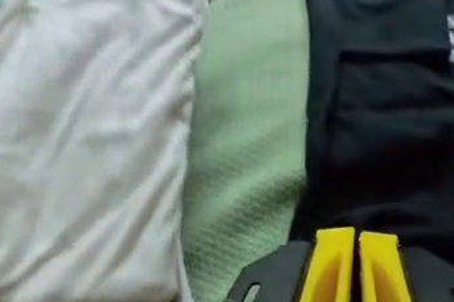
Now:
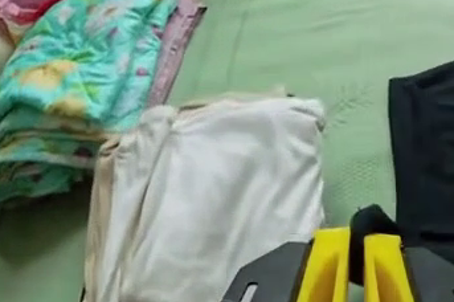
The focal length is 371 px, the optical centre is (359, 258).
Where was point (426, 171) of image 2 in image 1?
[349, 55]
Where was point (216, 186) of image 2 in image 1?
[58, 55]
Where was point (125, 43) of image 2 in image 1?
out of view
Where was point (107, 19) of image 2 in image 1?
out of view
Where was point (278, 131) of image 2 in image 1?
out of view
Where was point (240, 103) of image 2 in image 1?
out of view
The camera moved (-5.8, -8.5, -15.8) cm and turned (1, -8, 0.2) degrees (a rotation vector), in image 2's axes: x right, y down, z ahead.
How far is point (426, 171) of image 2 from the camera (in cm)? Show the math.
Same point in image 1: (349, 55)
Lens distortion: too large to triangulate
Depth ≈ 52.7 cm
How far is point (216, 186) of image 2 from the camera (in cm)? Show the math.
Same point in image 1: (58, 55)
Lens distortion: too large to triangulate
Depth ≈ 43.1 cm
